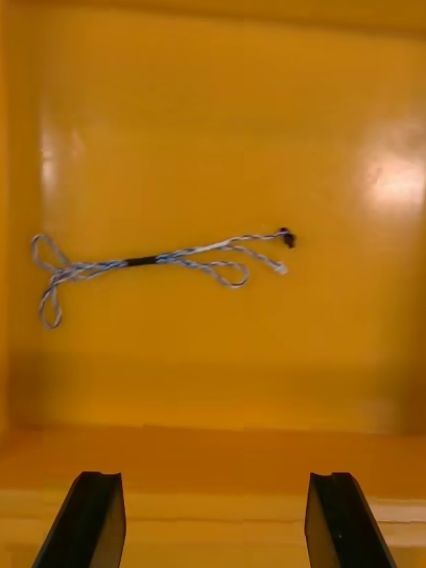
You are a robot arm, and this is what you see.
(1) How far from the camera would you say the spot at pixel (152, 438) is? (Unit: cm) Roughly is fine.
Solution: approx. 27 cm
(2) What depth does the camera see the spot at pixel (16, 301) at? (Unit: cm) Roughly is fine.
Solution: approx. 27 cm
(3) Give me the depth of the spot at pixel (12, 126). (Unit: cm) Roughly is fine.
Solution: approx. 25 cm
(4) I want the one farther from the camera, the spot at pixel (391, 344) or the spot at pixel (5, 507).
Solution: the spot at pixel (391, 344)
(5) Guess how far the spot at pixel (423, 49) is from the lens. (Unit: cm) Roughly is fine.
Solution: approx. 26 cm
(6) How far does the spot at pixel (160, 400) lie from the point of view of this shot? (Unit: cm) Roughly is fine.
Solution: approx. 28 cm
